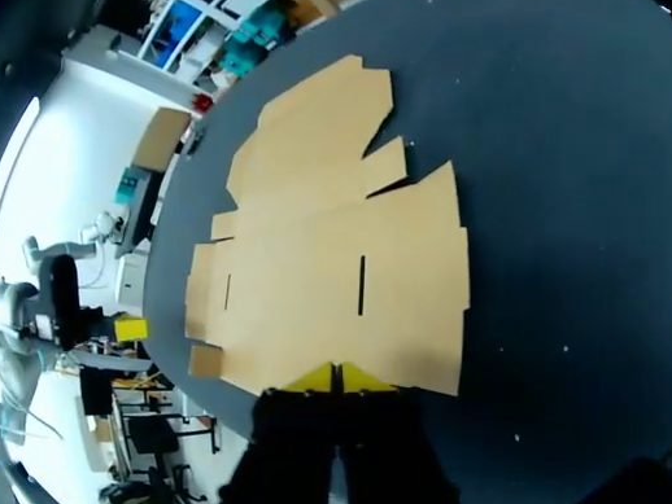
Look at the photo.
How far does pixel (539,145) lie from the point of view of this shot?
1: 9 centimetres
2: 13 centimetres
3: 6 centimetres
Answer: 2
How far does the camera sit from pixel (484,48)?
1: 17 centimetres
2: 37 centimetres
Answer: 1
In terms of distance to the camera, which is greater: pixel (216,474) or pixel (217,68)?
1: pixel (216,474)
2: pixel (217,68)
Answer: 2
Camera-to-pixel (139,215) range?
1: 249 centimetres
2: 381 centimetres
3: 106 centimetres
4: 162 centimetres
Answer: 3
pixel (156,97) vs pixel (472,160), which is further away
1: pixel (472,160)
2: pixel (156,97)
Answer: 2
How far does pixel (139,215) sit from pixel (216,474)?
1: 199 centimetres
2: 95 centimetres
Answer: 1
